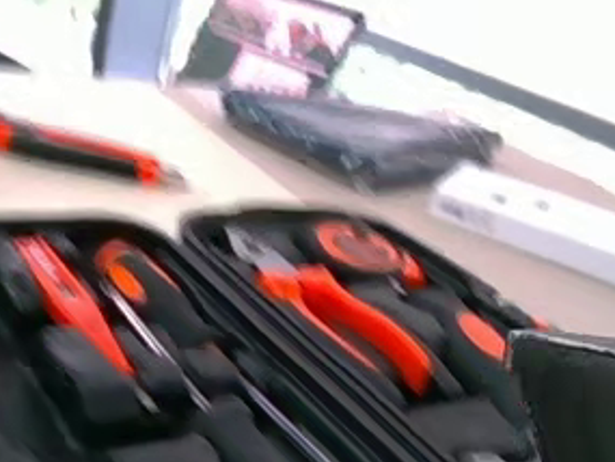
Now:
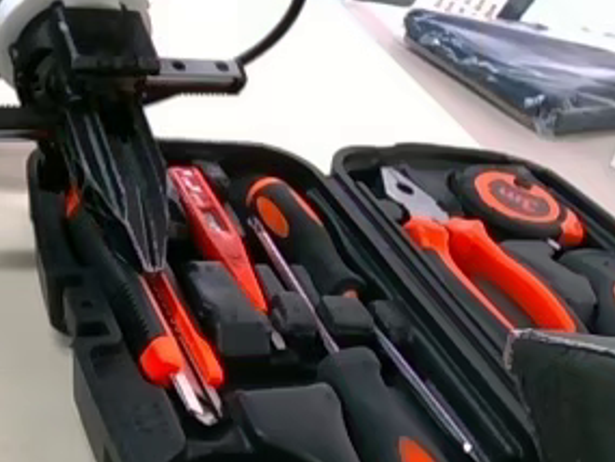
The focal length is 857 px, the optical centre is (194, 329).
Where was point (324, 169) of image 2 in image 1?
[172, 234]
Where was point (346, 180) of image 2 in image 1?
[194, 242]
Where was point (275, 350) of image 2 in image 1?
[143, 409]
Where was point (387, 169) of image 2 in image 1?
[232, 230]
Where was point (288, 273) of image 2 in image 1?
[147, 333]
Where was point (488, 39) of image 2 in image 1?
[302, 113]
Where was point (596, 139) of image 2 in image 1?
[411, 192]
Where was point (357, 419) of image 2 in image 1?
out of view
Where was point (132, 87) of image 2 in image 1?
moved
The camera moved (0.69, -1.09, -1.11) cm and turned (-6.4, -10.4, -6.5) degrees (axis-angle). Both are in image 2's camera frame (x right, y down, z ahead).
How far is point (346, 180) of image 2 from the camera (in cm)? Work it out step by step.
Same point in image 1: (194, 242)
Lens distortion: small
Without the rotation = (194, 242) rotated by (6.4, 10.4, 6.5) degrees = (368, 151)
Disparity in y = 151 − 180 = -29 px
Pixels from centre = 151 − 329 = -178 px
Depth = (focal length × move down − pixels from centre × move ahead) / disparity = (857 × (-1.09) − (-178) × (-1.11)) / (-29) = (-934.13 − 197.58) / (-29) = -1131.71 / (-29) = 39.0 cm
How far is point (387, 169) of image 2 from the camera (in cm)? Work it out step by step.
Same point in image 1: (232, 230)
Lens distortion: small
Without the rotation = (232, 230) rotated by (6.4, 10.4, 6.5) degrees = (410, 142)
Disparity in y = 142 − 169 = -27 px
Pixels from centre = 142 − 329 = -187 px
Depth = (focal length × move down − pixels from centre × move ahead) / disparity = (857 × (-1.09) − (-187) × (-1.11)) / (-27) = (-934.13 − 207.57) / (-27) = -1141.7 / (-27) = 42.3 cm
